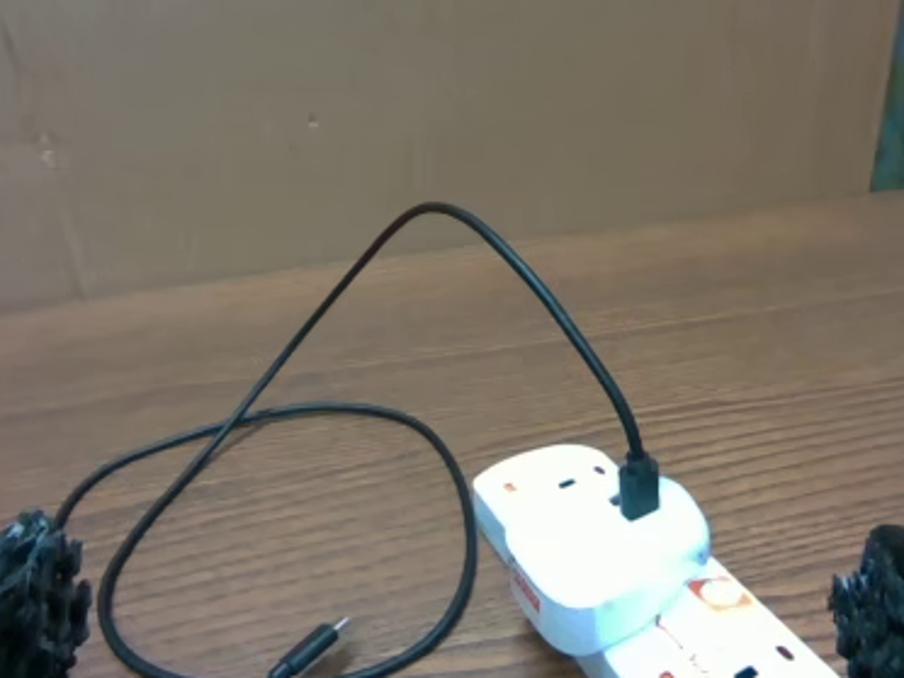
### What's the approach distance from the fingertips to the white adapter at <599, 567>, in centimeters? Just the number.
12.7

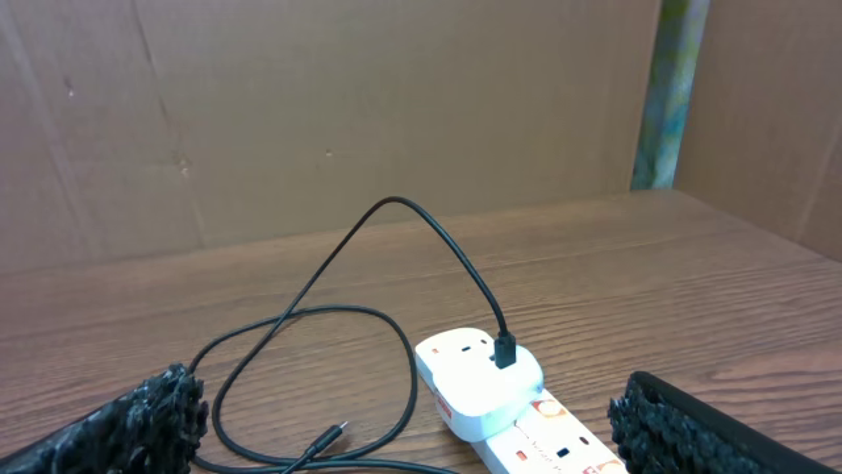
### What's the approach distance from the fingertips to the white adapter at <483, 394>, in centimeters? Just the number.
12.7

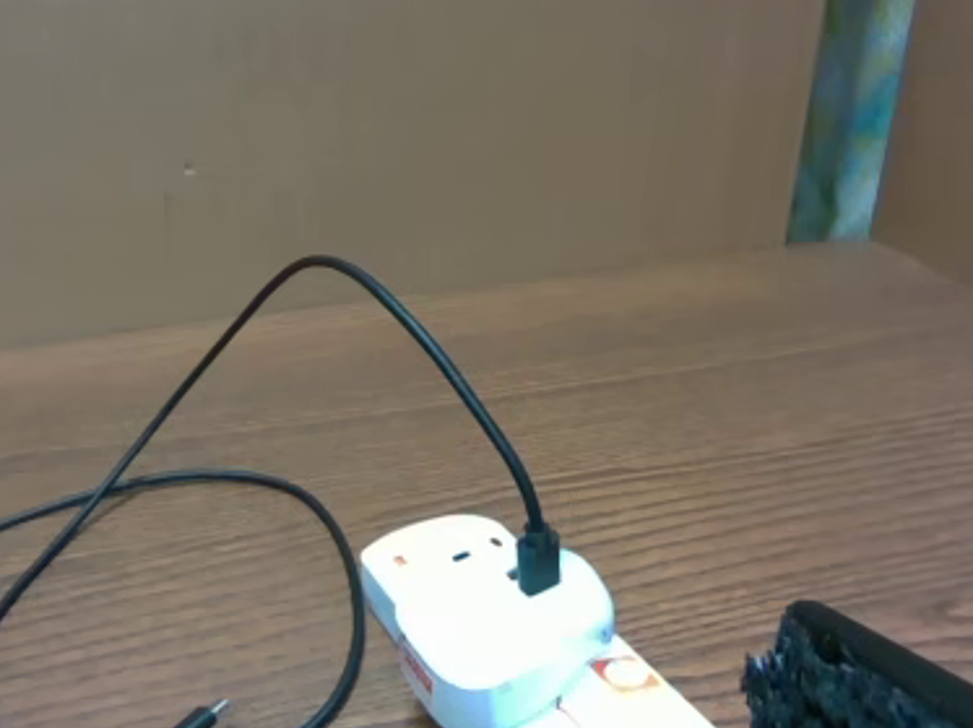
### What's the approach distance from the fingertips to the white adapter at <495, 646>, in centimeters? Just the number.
12.7

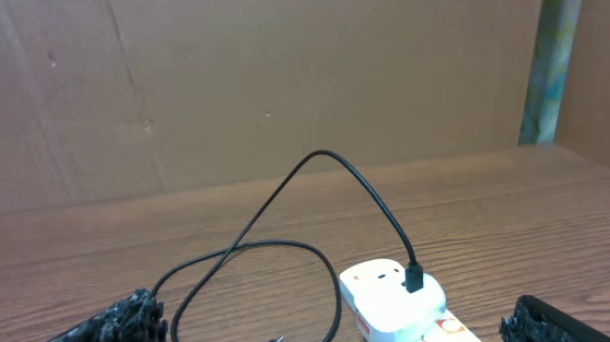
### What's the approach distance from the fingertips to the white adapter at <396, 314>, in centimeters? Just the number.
12.7

